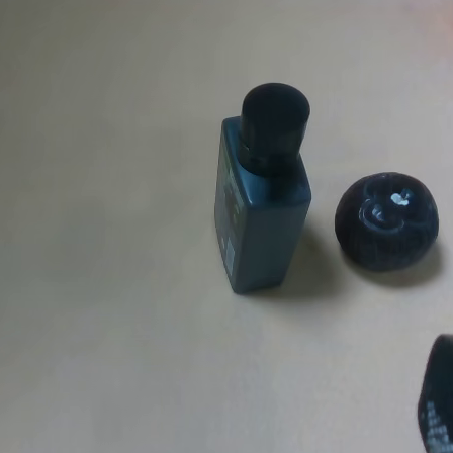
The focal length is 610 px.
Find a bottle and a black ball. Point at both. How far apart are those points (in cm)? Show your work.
Bottle: pixel (264, 196), depth ≈ 30.9 cm
Black ball: pixel (387, 212), depth ≈ 35.9 cm
Gap across the image ≈ 8.1 cm
Depth gap = 35.9 - 30.9 = 5.0 cm
Distance = √(gap across the image² + depth gap²) = √(8.1² + 5.0²) = 9.5 cm
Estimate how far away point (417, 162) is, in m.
0.437
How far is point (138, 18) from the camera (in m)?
0.525
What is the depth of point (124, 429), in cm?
35.2
